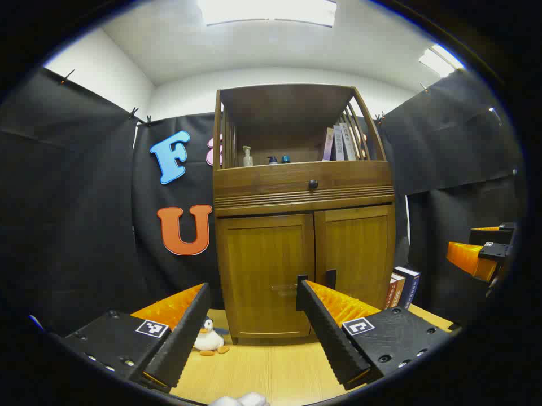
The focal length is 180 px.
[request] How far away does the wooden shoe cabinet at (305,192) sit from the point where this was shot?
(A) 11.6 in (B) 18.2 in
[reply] (B) 18.2 in
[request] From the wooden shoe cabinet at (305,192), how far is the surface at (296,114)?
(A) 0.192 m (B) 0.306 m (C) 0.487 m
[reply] (C) 0.487 m
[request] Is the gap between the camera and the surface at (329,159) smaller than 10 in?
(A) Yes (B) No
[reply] (B) No
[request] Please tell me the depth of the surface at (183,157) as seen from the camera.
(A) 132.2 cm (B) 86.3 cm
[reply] (B) 86.3 cm
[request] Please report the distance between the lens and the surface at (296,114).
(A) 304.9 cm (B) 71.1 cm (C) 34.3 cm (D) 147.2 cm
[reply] (B) 71.1 cm
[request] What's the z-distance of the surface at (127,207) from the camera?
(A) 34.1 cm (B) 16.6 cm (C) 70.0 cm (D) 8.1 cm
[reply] (C) 70.0 cm
